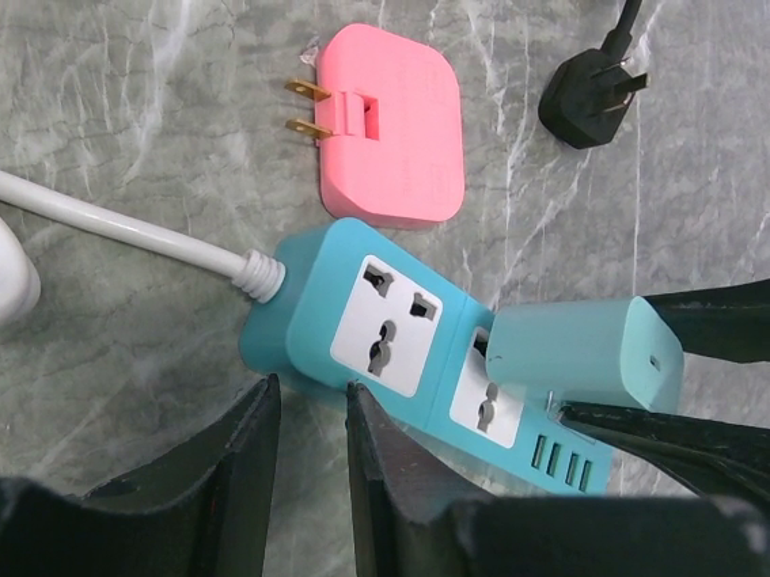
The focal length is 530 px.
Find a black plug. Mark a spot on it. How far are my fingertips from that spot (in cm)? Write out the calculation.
Where the fingertips would meet: pixel (312, 392), depth ≈ 14.9 cm
Black plug: pixel (594, 95), depth ≈ 23.6 cm
Forward = object depth - fingertip depth = 23.6 - 14.9 = 8.7 cm
Right of the fingertips ≈ 12.3 cm
Down from the fingertips ≈ -12.2 cm
Distance = √(forward² + right² + down²) = √(8.7² + 12.3² + (-12.2)²) = 19.4 cm
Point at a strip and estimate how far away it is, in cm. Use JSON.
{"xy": [376, 326], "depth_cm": 15.7}
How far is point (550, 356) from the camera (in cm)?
14.9
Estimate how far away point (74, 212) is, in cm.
13.9
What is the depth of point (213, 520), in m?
0.075
